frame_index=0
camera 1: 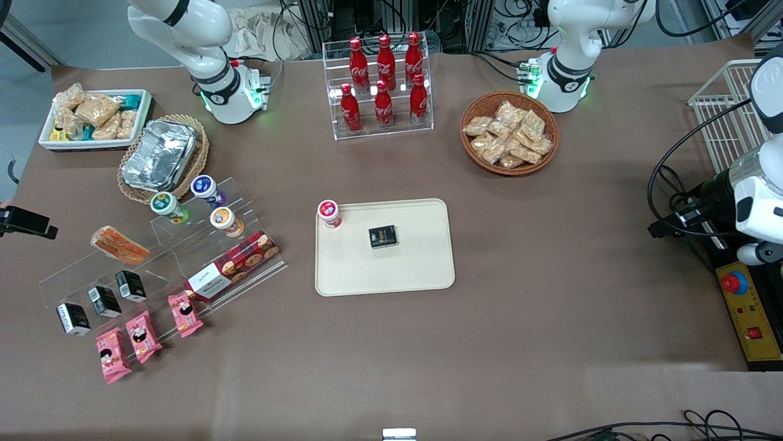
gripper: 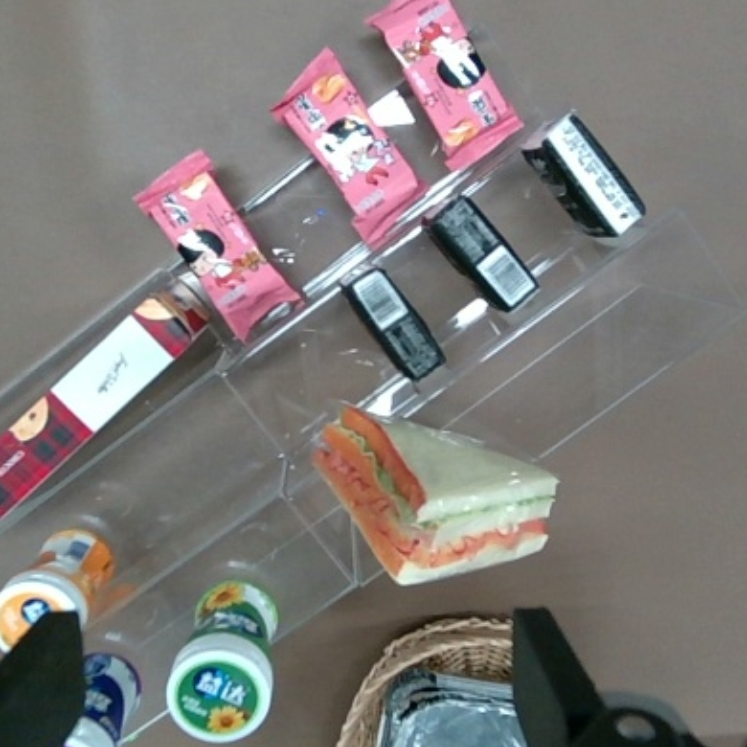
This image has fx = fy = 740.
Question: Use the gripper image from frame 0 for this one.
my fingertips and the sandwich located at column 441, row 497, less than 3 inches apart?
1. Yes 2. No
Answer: 2

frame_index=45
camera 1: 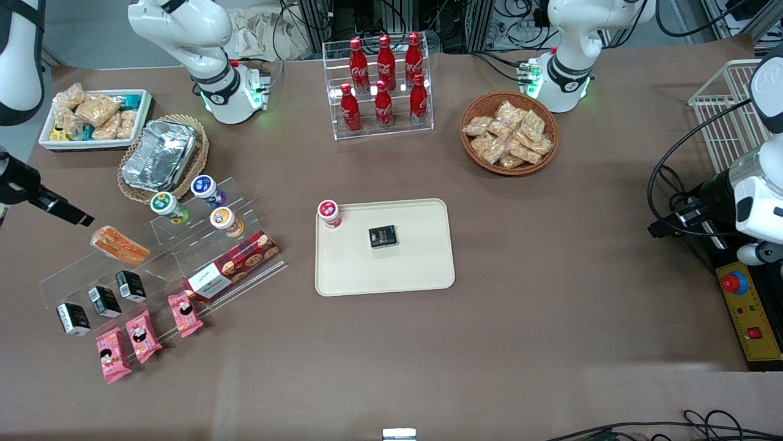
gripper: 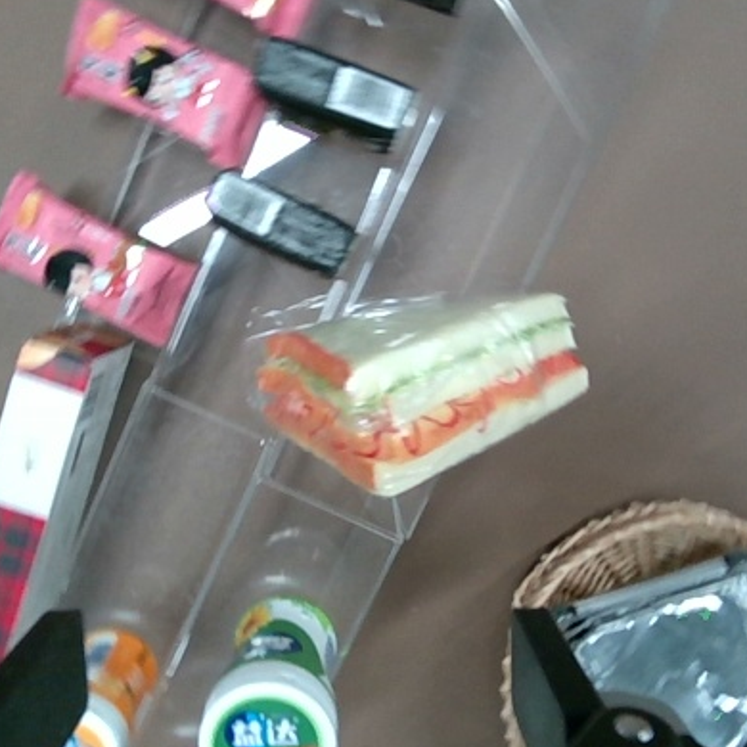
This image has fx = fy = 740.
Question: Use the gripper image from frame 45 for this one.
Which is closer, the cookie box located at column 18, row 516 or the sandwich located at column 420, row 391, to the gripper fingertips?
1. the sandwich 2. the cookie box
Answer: 1

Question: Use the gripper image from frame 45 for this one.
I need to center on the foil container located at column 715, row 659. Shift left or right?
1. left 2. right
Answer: 2

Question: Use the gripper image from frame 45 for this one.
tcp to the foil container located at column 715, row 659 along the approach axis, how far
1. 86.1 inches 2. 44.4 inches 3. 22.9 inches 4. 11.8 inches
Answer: 4

